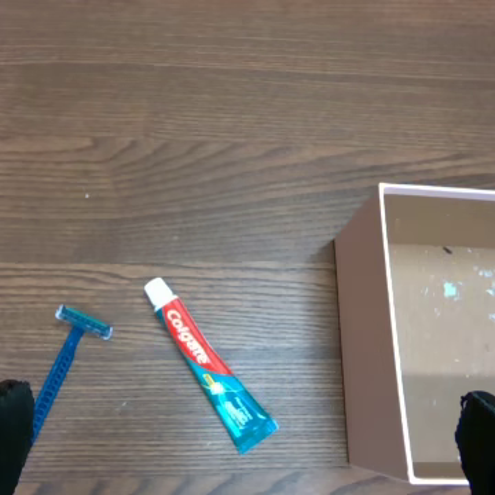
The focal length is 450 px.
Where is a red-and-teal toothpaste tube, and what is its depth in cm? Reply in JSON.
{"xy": [249, 424], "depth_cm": 32.5}
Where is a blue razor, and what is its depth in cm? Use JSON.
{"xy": [84, 323], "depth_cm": 33.0}
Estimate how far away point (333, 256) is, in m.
0.39
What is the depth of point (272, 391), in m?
0.34
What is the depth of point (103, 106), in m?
0.42
